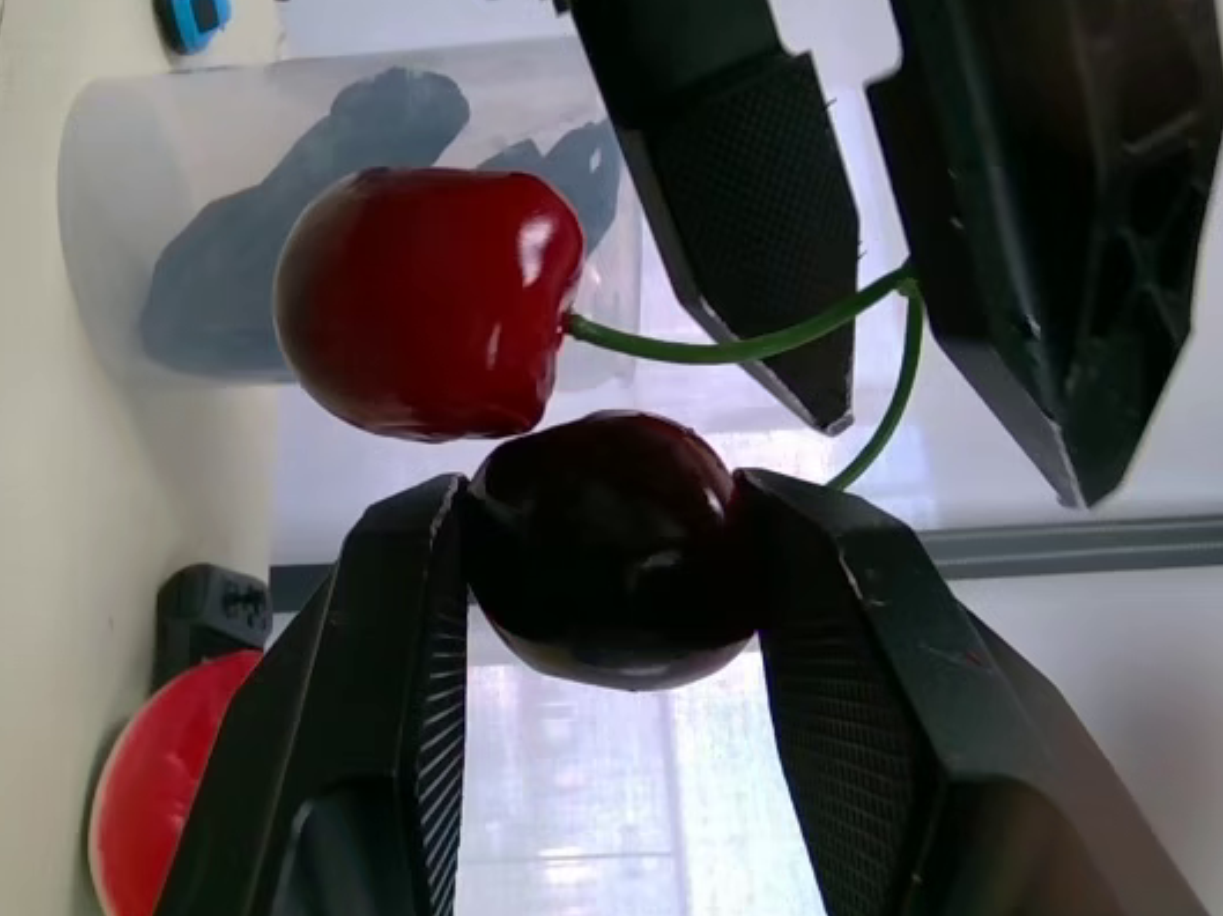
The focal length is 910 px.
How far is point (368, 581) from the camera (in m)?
0.074
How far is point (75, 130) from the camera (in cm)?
39.6
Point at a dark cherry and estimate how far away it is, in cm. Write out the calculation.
Location: (606, 551)
Opposite edges: (588, 417), (635, 690)
Span in pixels = √((635 - 588)² + (690 - 417)²) = 277 px
Actual span ≈ 2.9 cm
Distance = focal length · actual span / span in pixels = 910 · 2.9 / 277 = 9.5 cm
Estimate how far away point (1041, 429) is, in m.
0.083
